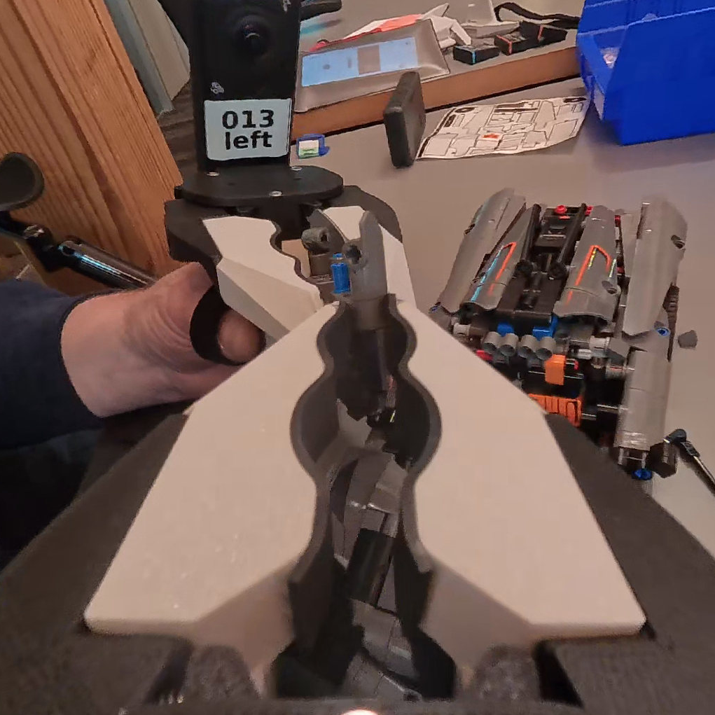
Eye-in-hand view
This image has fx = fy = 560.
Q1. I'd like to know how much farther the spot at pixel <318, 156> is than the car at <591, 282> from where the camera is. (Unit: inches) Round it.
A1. 16 in

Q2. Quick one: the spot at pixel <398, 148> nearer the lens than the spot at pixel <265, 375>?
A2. no

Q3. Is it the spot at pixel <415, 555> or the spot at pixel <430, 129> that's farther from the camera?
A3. the spot at pixel <430, 129>

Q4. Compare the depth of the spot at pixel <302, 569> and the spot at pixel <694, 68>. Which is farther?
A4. the spot at pixel <694, 68>

